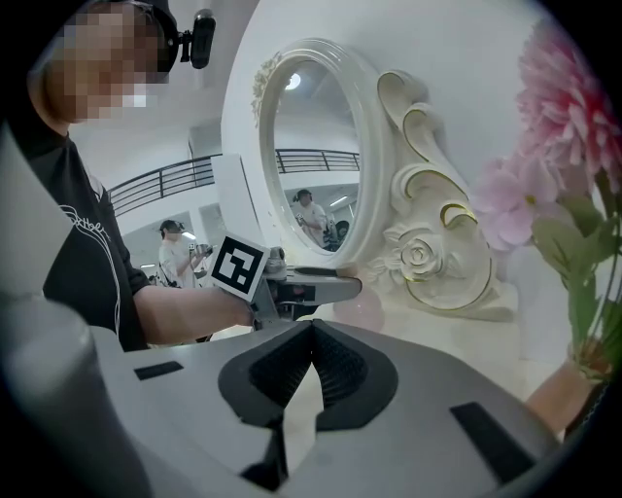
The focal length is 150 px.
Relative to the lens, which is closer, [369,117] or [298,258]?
[369,117]

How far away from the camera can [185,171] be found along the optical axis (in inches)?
104.33

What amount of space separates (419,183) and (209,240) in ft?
10.706

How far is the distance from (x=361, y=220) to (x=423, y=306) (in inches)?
6.43

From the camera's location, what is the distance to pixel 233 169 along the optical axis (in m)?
1.043

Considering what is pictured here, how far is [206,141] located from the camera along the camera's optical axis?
284.8cm

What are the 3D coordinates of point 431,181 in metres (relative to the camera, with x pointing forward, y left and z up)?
(0.127, -0.133, 0.075)

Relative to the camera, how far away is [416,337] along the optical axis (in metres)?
0.187

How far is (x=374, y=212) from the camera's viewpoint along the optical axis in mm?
201

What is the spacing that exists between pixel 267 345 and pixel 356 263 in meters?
0.236

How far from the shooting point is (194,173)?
275.9cm

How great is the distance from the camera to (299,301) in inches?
7.06

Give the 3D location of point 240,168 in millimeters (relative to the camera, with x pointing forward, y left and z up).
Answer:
(1064, 583, 667)

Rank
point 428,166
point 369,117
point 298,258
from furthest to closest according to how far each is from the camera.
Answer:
point 298,258
point 369,117
point 428,166

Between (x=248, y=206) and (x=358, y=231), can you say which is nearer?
(x=358, y=231)

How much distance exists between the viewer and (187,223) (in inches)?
95.46

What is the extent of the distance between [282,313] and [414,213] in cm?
22.4

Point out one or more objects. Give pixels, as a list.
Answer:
- pink bottle [366,310]
